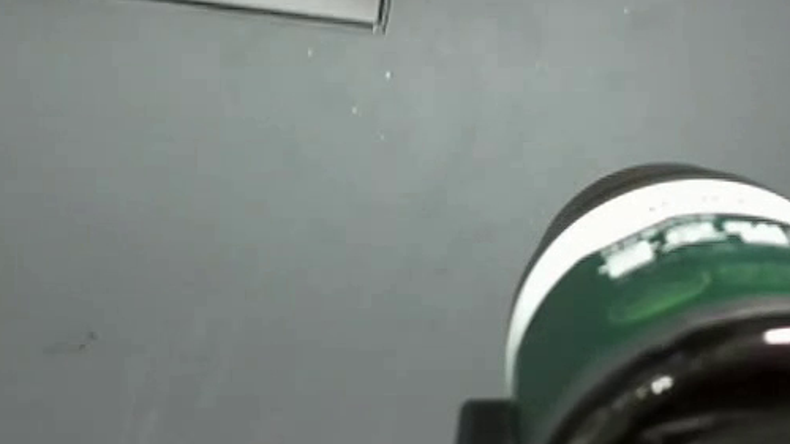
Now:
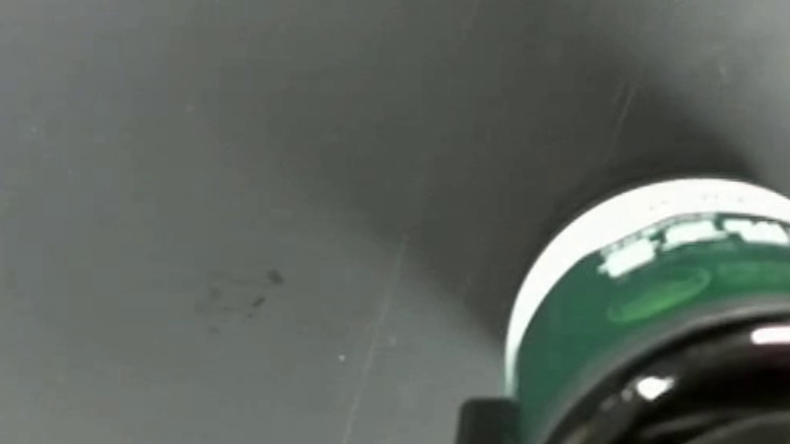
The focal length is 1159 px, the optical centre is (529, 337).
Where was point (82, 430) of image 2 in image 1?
out of view
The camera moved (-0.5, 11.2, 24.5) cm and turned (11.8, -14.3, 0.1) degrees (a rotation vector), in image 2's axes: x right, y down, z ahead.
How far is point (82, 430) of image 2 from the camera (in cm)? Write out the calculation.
Match in image 1: out of view, so can't triangulate
Estimated depth ≈ 25.3 cm
